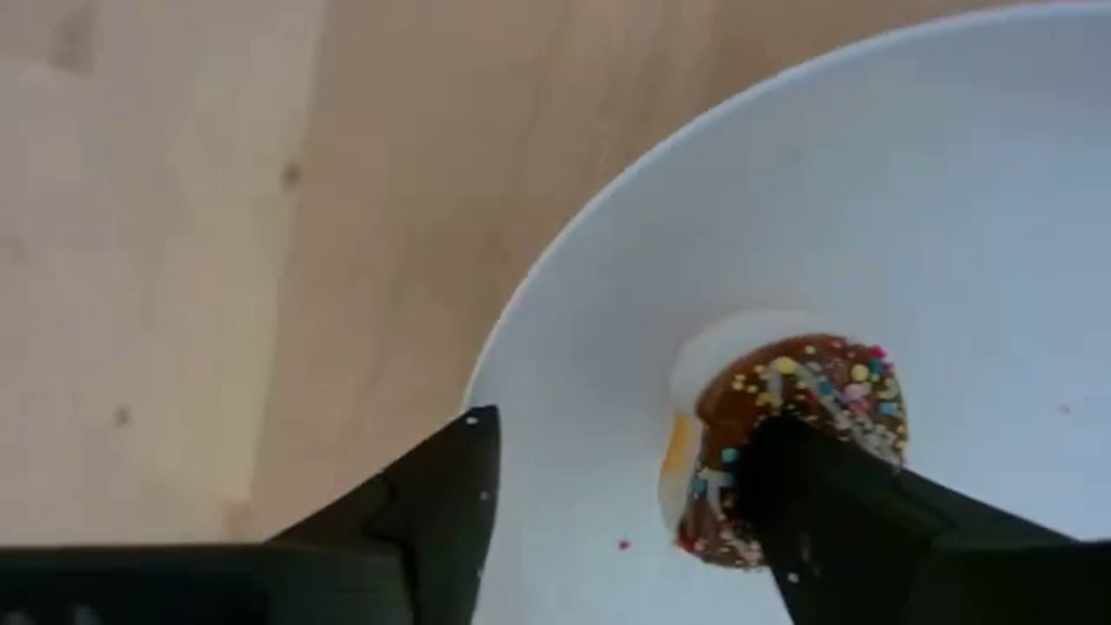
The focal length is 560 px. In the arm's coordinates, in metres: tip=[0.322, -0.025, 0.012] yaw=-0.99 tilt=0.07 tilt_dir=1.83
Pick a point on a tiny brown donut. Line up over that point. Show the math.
Tiny brown donut: pixel (733, 405)
Where the gripper would land: (611, 408)
Gap right in the image ≈ 0.021 m
Gap up in the image ≈ 0.008 m
Image right, in the arm's axes = (cos(yaw), sin(yaw)) = (cos(-0.99), sin(-0.99)) = (0.549, -0.836)
Image up, in the arm's axes = (-sin(yaw), cos(yaw)) = (0.836, 0.549)
Move = gap right × image right + gap up × image up = 0.021 × (0.549, -0.836) + 0.008 × (0.836, 0.549) = (0.018, -0.013) m
Goal = tip + move = (0.322, -0.025) + (0.018, -0.013) = (0.340, -0.038) m
Length of the move = √(0.018² + (-0.013)²) = 0.022 m
Lined up before moving (within 0.02 m)? 0.022 ≥ 0.02, so no
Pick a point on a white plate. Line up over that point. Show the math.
White plate: pixel (974, 209)
Where the gripper would land: (611, 408)
Gap right in the image ≈ 0.061 m
Gap up in the image ≈ 0.040 m
Image right, in the arm's axes = (cos(yaw), sin(yaw)) = (cos(-0.99), sin(-0.99)) = (0.549, -0.836)
Image up, in the arm's axes = (-sin(yaw), cos(yaw)) = (0.836, 0.549)
Move = gap right × image right + gap up × image up = 0.061 × (0.549, -0.836) + 0.040 × (0.836, 0.549) = (0.067, -0.029) m
Goal = tip + move = (0.322, -0.025) + (0.067, -0.029) = (0.389, -0.054) m
Length of the move = √(0.067² + (-0.029)²) = 0.073 m
Lined up before moving (within 0.02 m)? 0.073 ≥ 0.02, so no
